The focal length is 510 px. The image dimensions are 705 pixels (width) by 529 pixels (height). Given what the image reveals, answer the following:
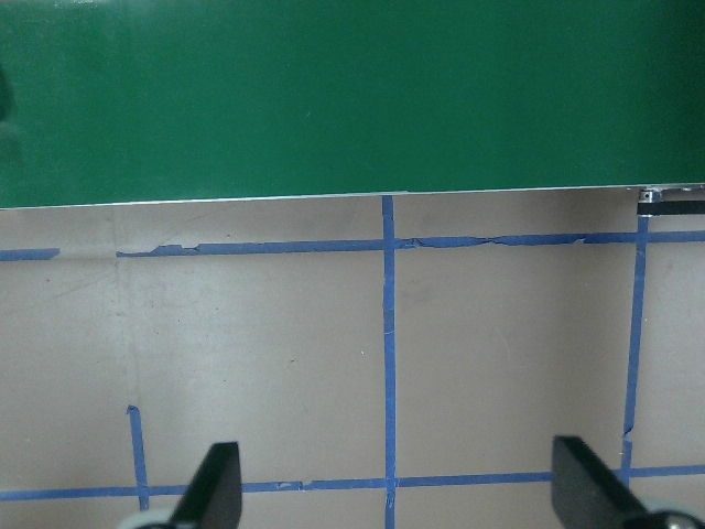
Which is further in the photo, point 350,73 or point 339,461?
point 339,461

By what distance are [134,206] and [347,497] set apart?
1.142 feet

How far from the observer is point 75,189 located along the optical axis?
15.21 inches

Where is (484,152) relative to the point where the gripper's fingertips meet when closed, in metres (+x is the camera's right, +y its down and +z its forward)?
(0.086, -0.143, 0.229)

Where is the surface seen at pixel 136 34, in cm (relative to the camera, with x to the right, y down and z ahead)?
(-15.9, -16.7, 37.1)

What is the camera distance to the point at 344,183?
0.389 metres

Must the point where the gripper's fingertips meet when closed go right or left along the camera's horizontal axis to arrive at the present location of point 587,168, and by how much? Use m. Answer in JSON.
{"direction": "right", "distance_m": 0.167}

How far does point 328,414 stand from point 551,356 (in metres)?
0.223

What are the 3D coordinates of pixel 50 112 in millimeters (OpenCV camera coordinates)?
(-226, -112, 378)

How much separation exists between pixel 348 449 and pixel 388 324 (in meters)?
0.132

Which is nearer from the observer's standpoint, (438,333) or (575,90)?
(575,90)

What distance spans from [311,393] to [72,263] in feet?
0.826

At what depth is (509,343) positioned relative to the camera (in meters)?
0.492

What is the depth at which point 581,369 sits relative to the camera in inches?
19.64

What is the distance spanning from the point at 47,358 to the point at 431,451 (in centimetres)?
37.9

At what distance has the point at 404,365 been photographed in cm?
49.3

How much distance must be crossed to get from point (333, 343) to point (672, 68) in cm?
35.8

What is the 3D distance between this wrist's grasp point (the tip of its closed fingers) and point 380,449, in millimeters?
369

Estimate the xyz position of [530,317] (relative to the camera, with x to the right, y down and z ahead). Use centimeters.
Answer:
(16.7, 5.1, 48.9)

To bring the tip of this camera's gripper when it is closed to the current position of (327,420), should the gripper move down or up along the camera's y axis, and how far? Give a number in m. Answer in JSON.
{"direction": "down", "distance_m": 0.095}

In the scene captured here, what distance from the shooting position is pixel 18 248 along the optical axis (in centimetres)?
46.5

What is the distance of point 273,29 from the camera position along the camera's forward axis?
1.224ft

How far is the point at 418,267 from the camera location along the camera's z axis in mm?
478

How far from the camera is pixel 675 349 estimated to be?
498mm
